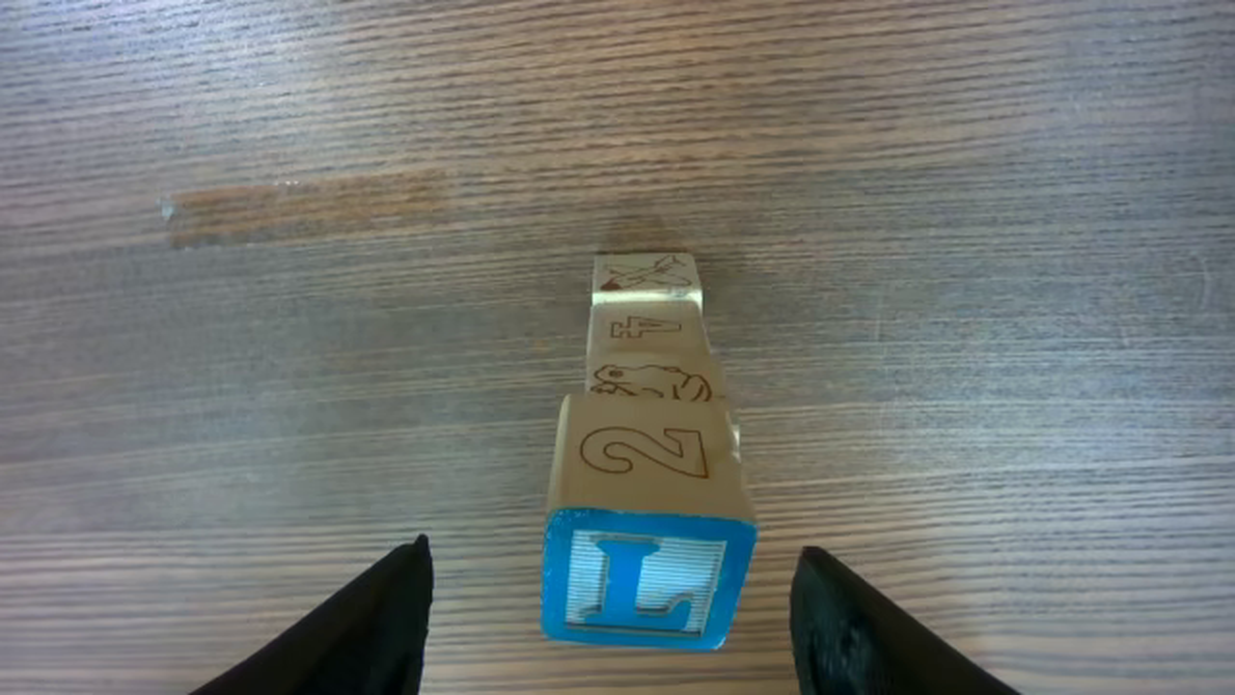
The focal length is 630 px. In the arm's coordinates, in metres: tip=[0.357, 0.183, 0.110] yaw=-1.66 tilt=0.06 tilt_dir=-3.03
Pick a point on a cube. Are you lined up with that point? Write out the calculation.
Cube: pixel (649, 531)
Spot straight below the gripper: (610, 573)
Gap right in the image ≈ 0.006 m
Gap up in the image ≈ 0.009 m
Image right, in the arm's axes = (cos(yaw), sin(yaw)) = (cos(-1.66), sin(-1.66)) = (-0.089, -0.996)
Image up, in the arm's axes = (-sin(yaw), cos(yaw)) = (0.996, -0.089)
Move = gap right · image right + gap up · image up = 0.006 · (-0.089, -0.996) + 0.009 · (0.996, -0.089) = (0.008, -0.007) m
New position = tip + move = (0.357, 0.183) + (0.008, -0.007) = (0.365, 0.176) m
Length of the move = √(0.008² + (-0.007)²) = 0.011 m
Lined up (within 0.02 m)? 0.011 < 0.02, so yes
